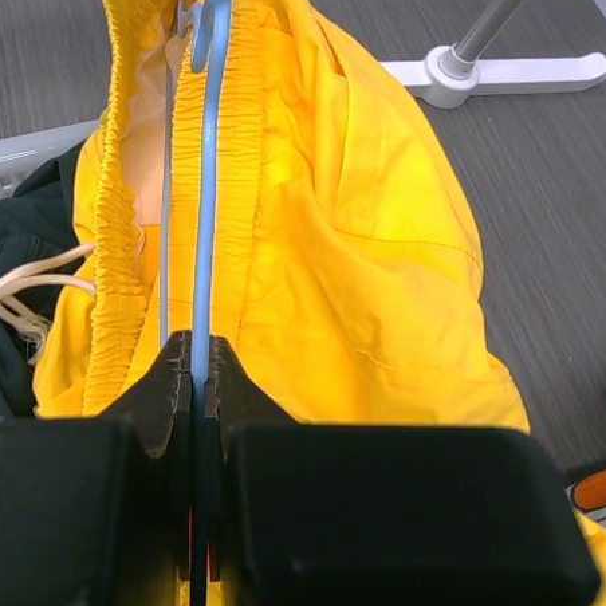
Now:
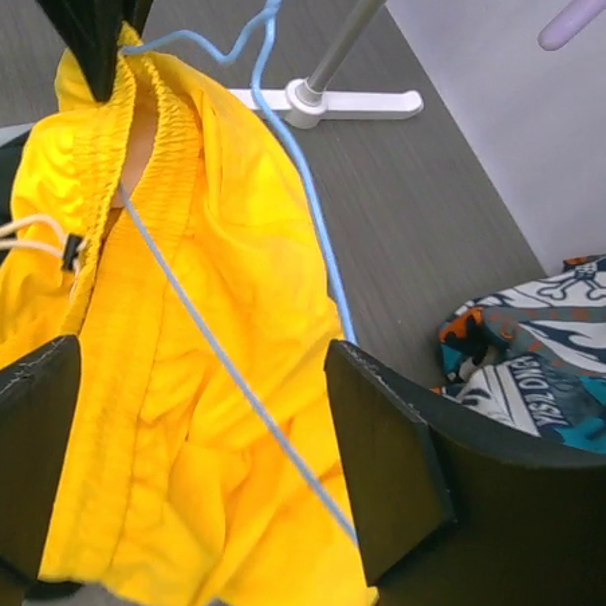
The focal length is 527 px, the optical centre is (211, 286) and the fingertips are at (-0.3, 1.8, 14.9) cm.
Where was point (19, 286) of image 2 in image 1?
[83, 320]
